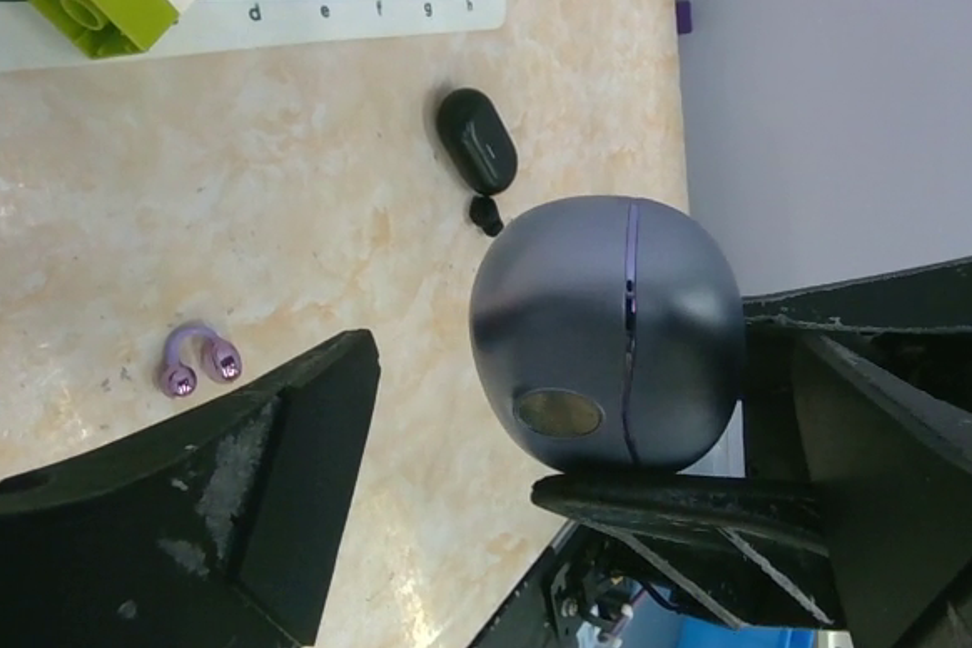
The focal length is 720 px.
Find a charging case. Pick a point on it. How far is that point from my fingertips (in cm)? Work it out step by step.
Where the fingertips would meet: at (577, 354), depth ≈ 14.9 cm
Charging case: at (605, 333), depth ≈ 11.0 cm
Ahead = object depth - fingertip depth = 11.0 - 14.9 = -3.9 cm
Right of the fingertips ≈ 0.4 cm
Down from the fingertips ≈ -0.8 cm
Total distance = √(ahead² + right² + down²) = √((-3.9)² + 0.4² + (-0.8)²) = 4.0 cm
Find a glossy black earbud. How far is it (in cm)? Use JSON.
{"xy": [485, 214], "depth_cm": 43.3}
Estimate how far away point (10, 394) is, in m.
0.23
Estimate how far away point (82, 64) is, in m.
0.24
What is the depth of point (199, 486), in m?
0.08
